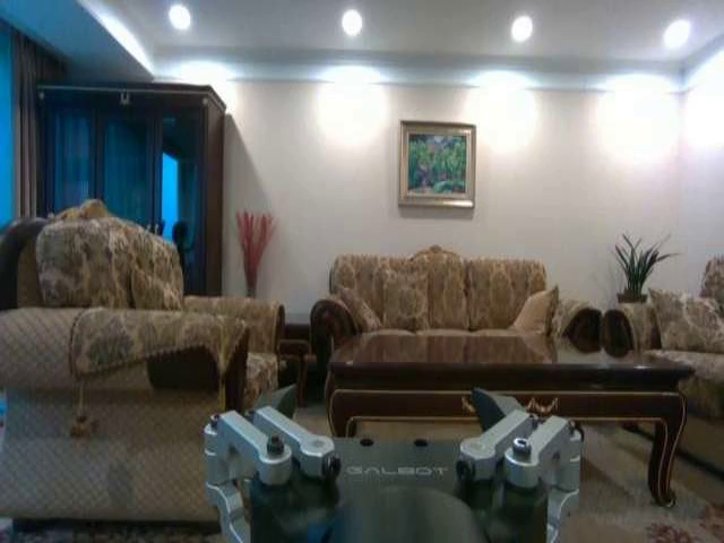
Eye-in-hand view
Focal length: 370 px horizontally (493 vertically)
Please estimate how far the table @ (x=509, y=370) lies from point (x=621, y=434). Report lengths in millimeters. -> 1444 mm
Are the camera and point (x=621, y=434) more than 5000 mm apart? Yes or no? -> No
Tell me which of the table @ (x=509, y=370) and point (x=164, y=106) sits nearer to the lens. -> The nearer one is the table @ (x=509, y=370).
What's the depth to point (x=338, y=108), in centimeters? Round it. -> 376 cm.
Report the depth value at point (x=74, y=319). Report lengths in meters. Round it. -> Roughly 1.37 m.
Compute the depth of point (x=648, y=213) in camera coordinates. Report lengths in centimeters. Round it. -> Close to 380 cm.
